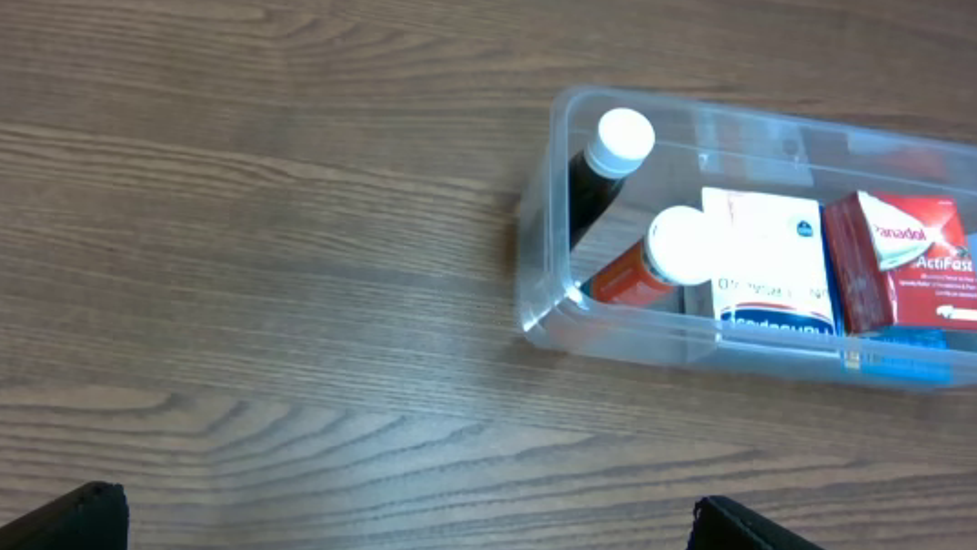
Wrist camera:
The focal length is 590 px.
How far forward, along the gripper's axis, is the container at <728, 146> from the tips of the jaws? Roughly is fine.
29 cm.
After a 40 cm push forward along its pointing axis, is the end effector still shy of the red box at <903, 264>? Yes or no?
No.
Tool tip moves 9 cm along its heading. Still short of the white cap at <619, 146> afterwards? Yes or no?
Yes.
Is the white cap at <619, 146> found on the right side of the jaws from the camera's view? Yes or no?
Yes.
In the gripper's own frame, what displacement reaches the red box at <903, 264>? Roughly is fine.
29 cm to the right, then 6 cm down, then 25 cm forward.
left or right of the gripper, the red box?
Right.
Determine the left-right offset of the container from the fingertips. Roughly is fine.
19 cm to the right.
